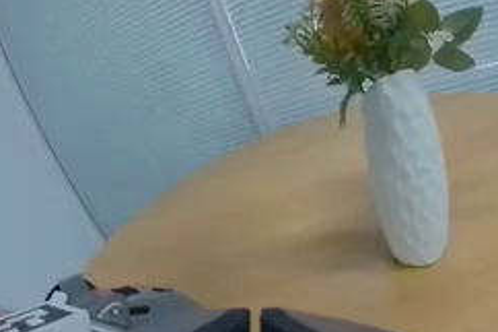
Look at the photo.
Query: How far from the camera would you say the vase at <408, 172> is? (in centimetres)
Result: around 25.7 centimetres
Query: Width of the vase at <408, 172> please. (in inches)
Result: around 2.8 inches
